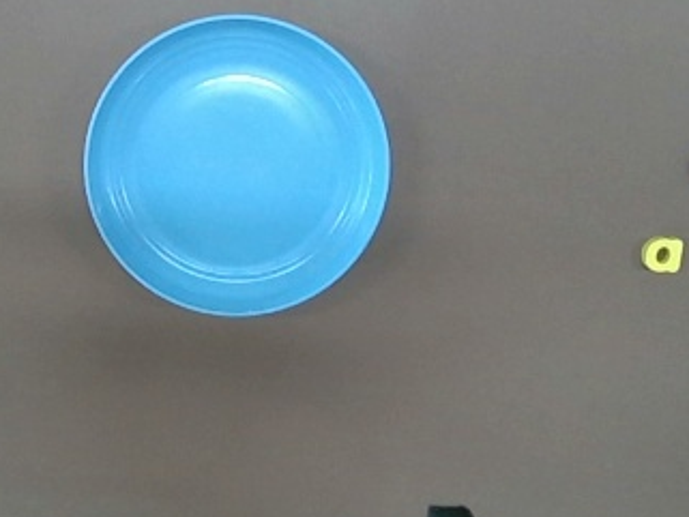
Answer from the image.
What's the range from the camera to the spot at pixel <681, 91>?
1. 40.1 cm 2. 123.5 cm 3. 84.9 cm 4. 58.4 cm
4

Along the viewing direction, how far away is the spot at pixel <308, 387>?
1. 60.1 cm 2. 108.3 cm 3. 195.4 cm
1

Range to the spot at pixel <110, 434>?
1. 83.6 cm 2. 167.6 cm 3. 118.4 cm 4. 59.0 cm
4

Distance of the spot at pixel <499, 331> from the lens?
1. 130.7 cm 2. 28.4 cm 3. 61.0 cm
3

